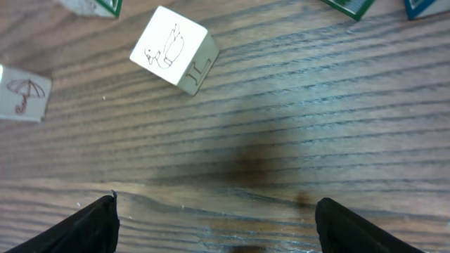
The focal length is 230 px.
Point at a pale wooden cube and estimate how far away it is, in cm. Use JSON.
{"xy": [176, 51], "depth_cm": 10.9}
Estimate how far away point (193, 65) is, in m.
0.113
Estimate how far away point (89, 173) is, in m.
0.147
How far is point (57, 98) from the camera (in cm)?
15.5
